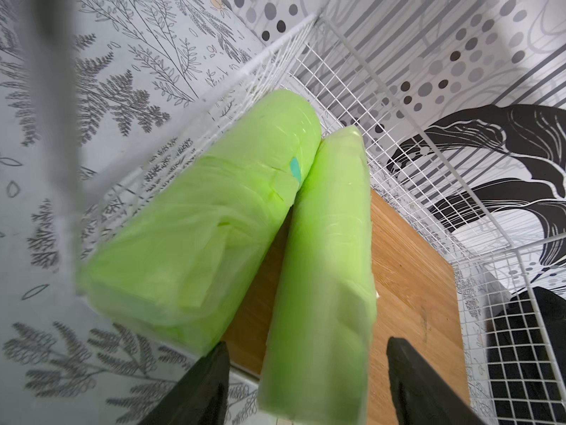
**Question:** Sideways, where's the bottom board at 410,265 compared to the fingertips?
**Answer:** 10.8 cm to the right.

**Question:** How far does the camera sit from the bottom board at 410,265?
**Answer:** Looks like 24.8 cm.

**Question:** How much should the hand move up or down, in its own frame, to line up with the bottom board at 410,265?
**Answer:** You'd move 6.9 cm down.

